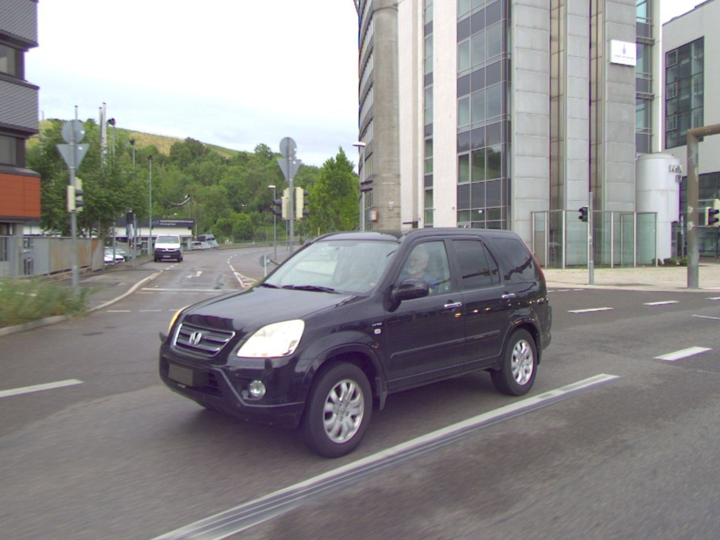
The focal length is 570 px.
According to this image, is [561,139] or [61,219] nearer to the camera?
[61,219]

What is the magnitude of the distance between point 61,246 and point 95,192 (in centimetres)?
701

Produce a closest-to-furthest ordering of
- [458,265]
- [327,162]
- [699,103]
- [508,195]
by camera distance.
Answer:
[458,265]
[508,195]
[327,162]
[699,103]

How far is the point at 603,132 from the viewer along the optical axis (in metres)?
35.8

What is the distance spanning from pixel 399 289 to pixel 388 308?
17 centimetres

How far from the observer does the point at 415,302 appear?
4.77 m

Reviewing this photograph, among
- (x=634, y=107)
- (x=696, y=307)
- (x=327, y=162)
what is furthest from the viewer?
(x=327, y=162)

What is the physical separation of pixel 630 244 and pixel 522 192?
880 cm

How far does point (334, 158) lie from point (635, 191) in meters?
20.2

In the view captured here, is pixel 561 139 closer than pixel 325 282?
No

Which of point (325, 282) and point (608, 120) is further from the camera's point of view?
point (608, 120)

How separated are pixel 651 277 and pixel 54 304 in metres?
22.7

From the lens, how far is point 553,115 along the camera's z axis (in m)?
33.4

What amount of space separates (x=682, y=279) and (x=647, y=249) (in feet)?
51.3

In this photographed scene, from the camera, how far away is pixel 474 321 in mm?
5337

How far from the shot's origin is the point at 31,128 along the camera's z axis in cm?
2456

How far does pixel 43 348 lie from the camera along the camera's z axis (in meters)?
7.76

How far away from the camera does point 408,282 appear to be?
188 inches

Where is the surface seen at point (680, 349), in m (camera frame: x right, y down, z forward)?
(4.52, 1.07, 8.87)

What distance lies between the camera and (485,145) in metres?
35.6

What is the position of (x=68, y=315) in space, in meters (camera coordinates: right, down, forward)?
(-5.84, 0.90, 10.85)

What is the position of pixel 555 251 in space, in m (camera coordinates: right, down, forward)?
(11.48, -1.11, 35.74)

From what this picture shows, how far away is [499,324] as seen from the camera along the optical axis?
5.67m
